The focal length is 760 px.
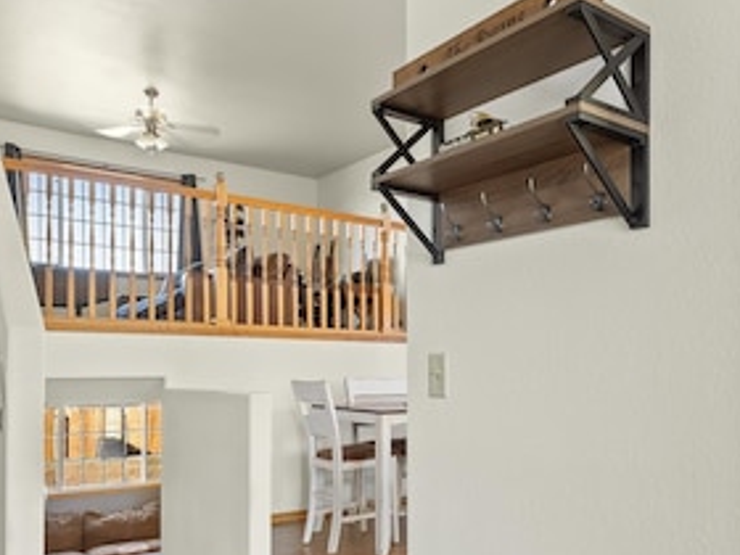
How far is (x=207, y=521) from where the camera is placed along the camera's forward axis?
4.69 meters

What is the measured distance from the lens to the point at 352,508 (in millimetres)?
5588

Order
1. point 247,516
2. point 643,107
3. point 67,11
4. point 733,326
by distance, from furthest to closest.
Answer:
point 67,11 > point 247,516 > point 643,107 > point 733,326

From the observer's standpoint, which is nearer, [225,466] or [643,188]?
[643,188]

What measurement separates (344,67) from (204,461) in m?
2.93

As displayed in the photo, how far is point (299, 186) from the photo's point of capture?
9.19 meters

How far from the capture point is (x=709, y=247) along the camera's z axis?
4.32ft

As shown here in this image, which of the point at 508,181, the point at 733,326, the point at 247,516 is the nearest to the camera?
the point at 733,326

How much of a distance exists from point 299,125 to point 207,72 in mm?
1342

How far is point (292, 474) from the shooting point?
20.2ft

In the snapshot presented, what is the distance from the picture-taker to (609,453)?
4.86 feet

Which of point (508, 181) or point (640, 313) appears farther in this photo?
point (508, 181)

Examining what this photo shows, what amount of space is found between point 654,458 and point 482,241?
728mm

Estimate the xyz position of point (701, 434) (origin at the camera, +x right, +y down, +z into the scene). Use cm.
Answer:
(61, 28, 129)

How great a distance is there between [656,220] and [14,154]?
16.9ft

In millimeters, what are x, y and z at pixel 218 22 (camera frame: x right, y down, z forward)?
(-864, -1514, 5189)

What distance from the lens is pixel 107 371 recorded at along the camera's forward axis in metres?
5.42

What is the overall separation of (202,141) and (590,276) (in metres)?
6.67

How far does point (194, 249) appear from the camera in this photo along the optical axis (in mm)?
6674

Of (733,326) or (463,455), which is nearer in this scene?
(733,326)

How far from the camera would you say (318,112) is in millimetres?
6866

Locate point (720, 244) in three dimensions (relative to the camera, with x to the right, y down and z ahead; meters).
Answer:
(0.63, -0.06, 1.30)

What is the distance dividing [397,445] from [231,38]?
2.84 m
